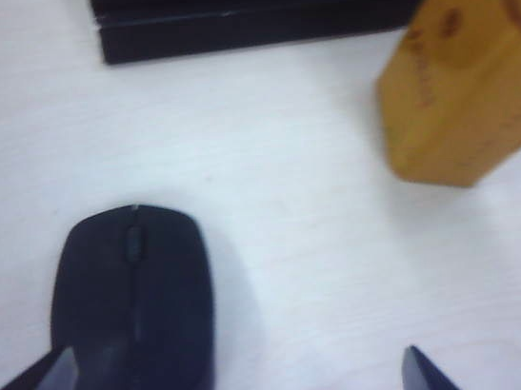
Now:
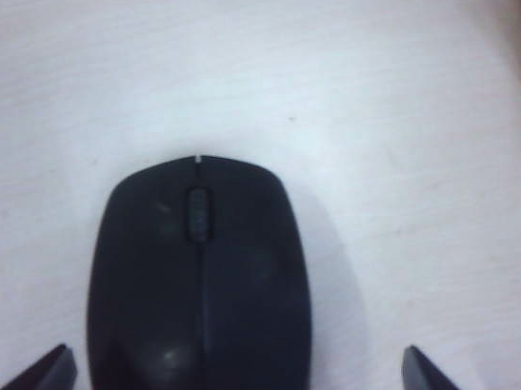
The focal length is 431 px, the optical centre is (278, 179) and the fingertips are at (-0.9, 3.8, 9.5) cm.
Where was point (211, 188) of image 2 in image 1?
[145, 226]
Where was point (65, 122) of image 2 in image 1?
[32, 182]
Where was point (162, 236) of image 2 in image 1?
[107, 259]
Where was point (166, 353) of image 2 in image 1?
[106, 350]
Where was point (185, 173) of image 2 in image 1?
[126, 216]
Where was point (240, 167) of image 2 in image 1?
[166, 212]
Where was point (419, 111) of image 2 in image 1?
[302, 173]
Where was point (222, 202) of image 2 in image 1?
[152, 235]
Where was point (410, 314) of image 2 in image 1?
[293, 318]
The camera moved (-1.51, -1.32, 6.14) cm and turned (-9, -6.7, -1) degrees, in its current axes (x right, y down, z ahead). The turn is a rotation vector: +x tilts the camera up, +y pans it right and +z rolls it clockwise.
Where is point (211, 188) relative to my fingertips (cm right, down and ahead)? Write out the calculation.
In image 1: (145, 226)
Lens distortion: small
With the camera's turn undone = (145, 226) rotated by (9, 6.7, 1) degrees = (199, 156)
Parallax in y = 156 - 188 = -32 px
Pixels from centre = 156 - 179 = -23 px
Depth = (focal length * move down - pixels from centre * move ahead) / parallax = (431 * (-1.32) - (-23) * 6.14) / (-32) = (-568.92 - (-141.22)) / (-32) = -427.7 / (-32) = 13.4 cm
Right of the camera = (x - centre x) * depth / focal length = (211 - 278) * 13.4 / 431 = -2.1 cm
Down from the camera = (y - centre y) * depth / focal length = (188 - 179) * 13.4 / 431 = 0.3 cm
Offset = (right, down, depth) - fingertips = (-2.1, 0.3, 13.4) - (-0.9, 3.8, 9.5) = (-1.2, -3.5, 3.9) cm
Would closing now pinch that exact spot? no
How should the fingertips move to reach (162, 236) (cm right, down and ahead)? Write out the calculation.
In image 1: (107, 259)
Lens distortion: small
With the camera's turn undone = (107, 259) rotated by (9, 6.7, 1) degrees = (165, 186)
Parallax in y = 186 - 236 = -50 px
Pixels from centre = 186 - 179 = 7 px
Depth = (focal length * move down - pixels from centre * move ahead) / parallax = (431 * (-1.32) - 7 * 6.14) / (-50) = (-568.92 - 42.98) / (-50) = -611.9 / (-50) = 12.2 cm
Right of the camera = (x - centre x) * depth / focal length = (162 - 278) * 12.2 / 431 = -3.3 cm
Down from the camera = (y - centre y) * depth / focal length = (236 - 179) * 12.2 / 431 = 1.6 cm
Offset = (right, down, depth) - fingertips = (-3.3, 1.6, 12.2) - (-0.9, 3.8, 9.5) = (-2.4, -2.2, 2.7) cm
Would closing now pinch that exact spot? no
